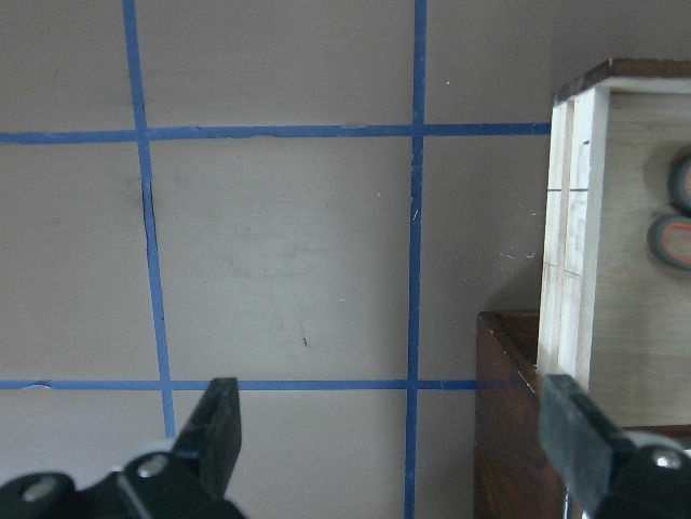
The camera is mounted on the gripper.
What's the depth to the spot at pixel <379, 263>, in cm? 45.9 centimeters.
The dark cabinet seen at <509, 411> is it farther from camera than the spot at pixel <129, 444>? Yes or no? No.
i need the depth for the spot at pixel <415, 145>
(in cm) 43.6 centimeters.
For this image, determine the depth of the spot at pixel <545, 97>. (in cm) 42.6 centimeters.
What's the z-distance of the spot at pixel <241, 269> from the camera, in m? 0.462 meters.
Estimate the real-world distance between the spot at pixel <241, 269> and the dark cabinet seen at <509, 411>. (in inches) 10.1 inches.
